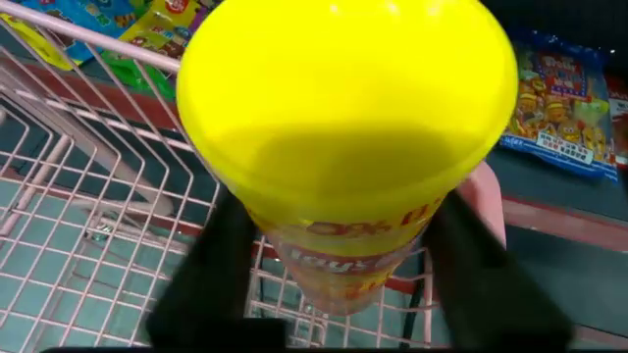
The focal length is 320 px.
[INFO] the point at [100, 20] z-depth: 407 mm
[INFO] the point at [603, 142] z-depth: 420 mm
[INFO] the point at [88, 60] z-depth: 395 mm
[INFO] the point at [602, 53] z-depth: 502 mm
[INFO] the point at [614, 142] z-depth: 428 mm
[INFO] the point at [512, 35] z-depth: 485 mm
